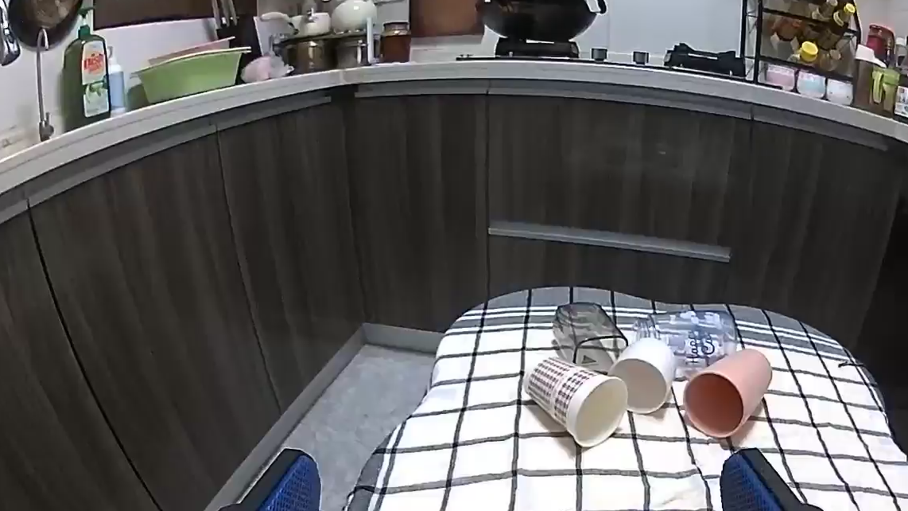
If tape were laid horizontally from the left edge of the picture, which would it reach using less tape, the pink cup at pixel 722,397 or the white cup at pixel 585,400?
The white cup

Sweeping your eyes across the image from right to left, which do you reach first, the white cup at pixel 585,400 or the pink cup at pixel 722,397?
The pink cup

